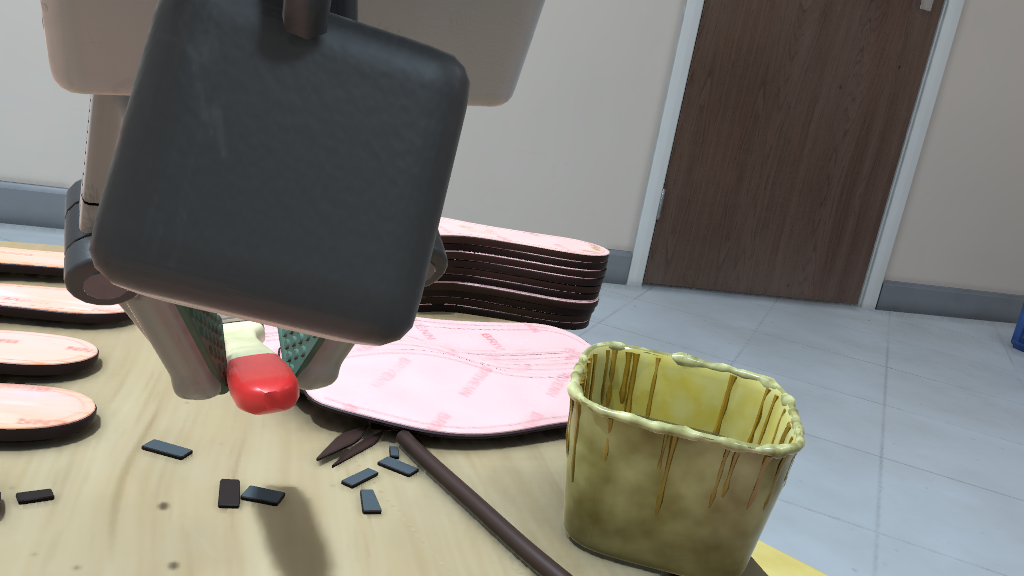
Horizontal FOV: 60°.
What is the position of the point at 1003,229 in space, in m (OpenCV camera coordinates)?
(1.649, -0.196, 2.978)

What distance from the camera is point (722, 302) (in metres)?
2.631

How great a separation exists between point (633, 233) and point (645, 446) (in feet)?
7.482

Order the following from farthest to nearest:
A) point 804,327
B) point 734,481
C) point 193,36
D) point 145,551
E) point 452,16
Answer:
1. point 804,327
2. point 734,481
3. point 145,551
4. point 452,16
5. point 193,36

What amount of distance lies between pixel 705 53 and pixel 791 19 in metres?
0.281

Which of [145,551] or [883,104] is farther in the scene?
[883,104]

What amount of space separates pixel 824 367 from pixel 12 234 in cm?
194.0

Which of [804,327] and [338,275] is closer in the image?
[338,275]

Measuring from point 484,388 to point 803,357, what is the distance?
1.869m

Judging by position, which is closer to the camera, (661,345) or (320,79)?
(320,79)

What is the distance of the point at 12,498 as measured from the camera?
344mm

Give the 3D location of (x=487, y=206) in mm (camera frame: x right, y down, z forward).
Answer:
(-68, -226, 2456)

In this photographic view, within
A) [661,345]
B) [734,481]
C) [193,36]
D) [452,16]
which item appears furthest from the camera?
[661,345]

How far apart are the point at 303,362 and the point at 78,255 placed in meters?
0.066

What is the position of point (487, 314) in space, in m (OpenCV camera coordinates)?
(-0.019, 0.020, 0.685)

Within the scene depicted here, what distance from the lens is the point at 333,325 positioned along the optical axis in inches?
2.57

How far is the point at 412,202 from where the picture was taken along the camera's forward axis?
0.218 ft

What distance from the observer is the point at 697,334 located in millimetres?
2244

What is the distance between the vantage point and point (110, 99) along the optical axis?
0.531 feet

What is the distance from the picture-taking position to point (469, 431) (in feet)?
1.494

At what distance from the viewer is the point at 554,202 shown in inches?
98.69

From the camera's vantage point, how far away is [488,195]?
8.029ft

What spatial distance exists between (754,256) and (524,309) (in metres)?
2.191
